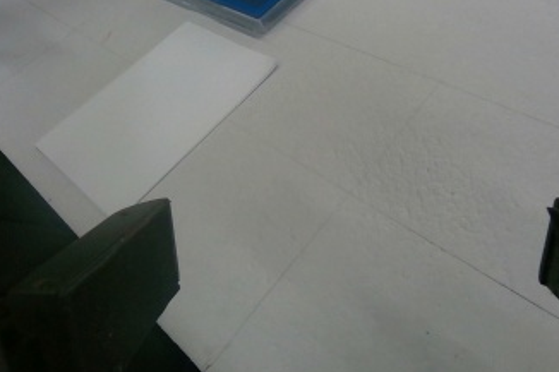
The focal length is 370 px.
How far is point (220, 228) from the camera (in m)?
0.199
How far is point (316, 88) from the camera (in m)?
0.239
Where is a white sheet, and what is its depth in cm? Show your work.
Pixel: (131, 132)
Edges: (75, 184), (225, 40)
Apparent size = √((225 - 75)² + (184 - 40)²) = 208 px
Physical size ≈ 14.4 cm
Distance from the camera = focal length × physical size / apparent size = 370 × 14.4 / 208 = 25.6 cm
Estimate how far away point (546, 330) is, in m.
0.149
